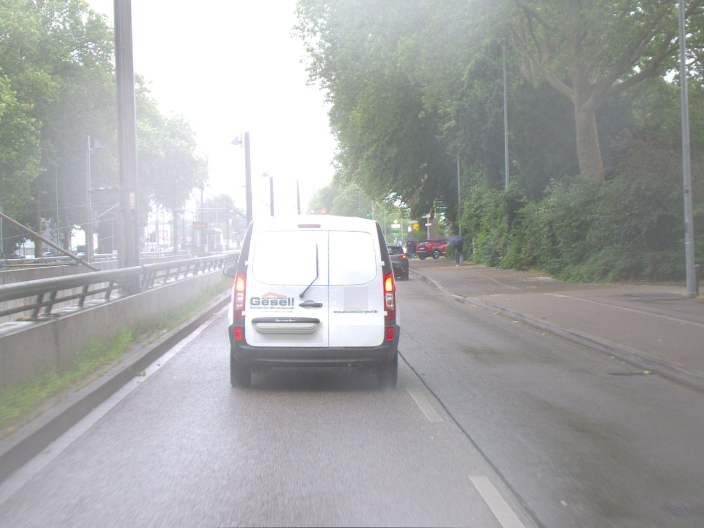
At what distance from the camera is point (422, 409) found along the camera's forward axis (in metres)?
14.2

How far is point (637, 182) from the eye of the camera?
143 feet

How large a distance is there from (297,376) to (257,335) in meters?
0.56

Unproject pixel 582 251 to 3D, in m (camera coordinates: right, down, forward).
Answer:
(7.44, -0.40, 48.74)

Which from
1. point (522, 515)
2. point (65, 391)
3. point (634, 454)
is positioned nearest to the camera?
point (522, 515)

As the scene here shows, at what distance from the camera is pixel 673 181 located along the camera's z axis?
4264 centimetres

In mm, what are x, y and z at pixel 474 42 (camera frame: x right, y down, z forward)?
(4843, -8753, 59878)

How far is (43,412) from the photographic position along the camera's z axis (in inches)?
467

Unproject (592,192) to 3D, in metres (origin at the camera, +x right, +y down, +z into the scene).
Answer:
(7.91, -2.32, 49.74)

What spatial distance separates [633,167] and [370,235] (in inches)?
1235

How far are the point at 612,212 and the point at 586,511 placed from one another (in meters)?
40.1

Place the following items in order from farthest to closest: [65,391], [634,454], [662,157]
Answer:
[662,157], [65,391], [634,454]

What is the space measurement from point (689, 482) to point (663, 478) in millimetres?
169

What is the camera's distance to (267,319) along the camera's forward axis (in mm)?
14598

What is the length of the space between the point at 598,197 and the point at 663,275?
6965 millimetres

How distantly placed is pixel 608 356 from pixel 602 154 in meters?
30.6

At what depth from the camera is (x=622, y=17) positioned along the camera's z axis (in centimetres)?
4818

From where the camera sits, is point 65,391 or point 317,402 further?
point 317,402

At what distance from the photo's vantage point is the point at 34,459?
10.2 meters

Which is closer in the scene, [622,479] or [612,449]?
[622,479]

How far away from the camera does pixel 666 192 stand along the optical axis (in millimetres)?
42496

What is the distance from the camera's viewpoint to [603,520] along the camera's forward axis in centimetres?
841

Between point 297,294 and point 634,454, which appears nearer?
point 634,454
